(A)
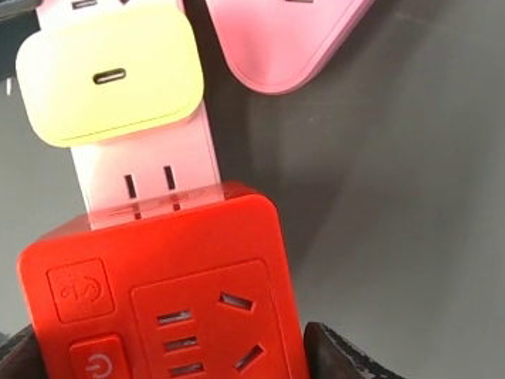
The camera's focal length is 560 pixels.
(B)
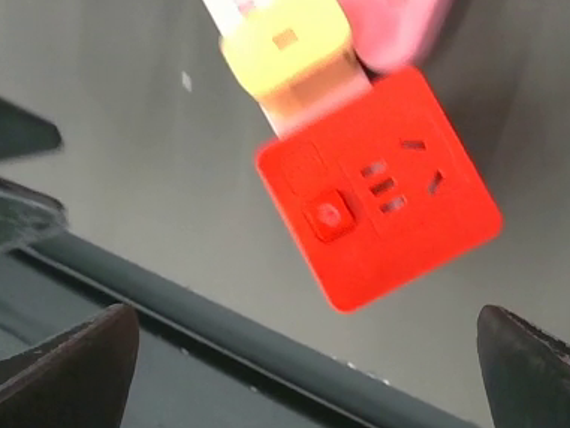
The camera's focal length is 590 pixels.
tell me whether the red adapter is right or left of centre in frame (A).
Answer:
left
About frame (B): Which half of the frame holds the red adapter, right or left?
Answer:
right
